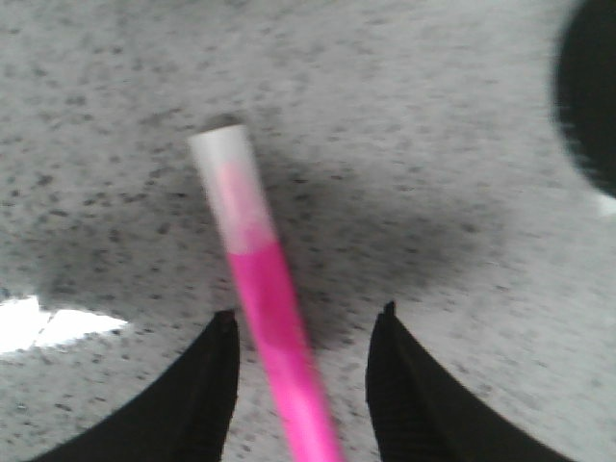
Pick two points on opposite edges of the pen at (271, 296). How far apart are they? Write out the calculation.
Real size ≈ 1.6 cm
Edges: (242, 306), (294, 290)
Size in pixels = √((294 - 242)² + (306 - 290)²) = 54 px
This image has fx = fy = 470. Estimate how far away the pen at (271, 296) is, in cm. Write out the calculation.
Depth = focal length × real size / size in pixels = 470 × 1.6 / 54 = 13.9 cm
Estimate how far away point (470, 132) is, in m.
0.160
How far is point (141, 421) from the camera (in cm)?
6.9
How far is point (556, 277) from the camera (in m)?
0.175
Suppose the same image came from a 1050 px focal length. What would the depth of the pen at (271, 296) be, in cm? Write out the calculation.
Depth = focal length × real size / size in pixels = 1050 × 1.6 / 54 = 31.1 cm
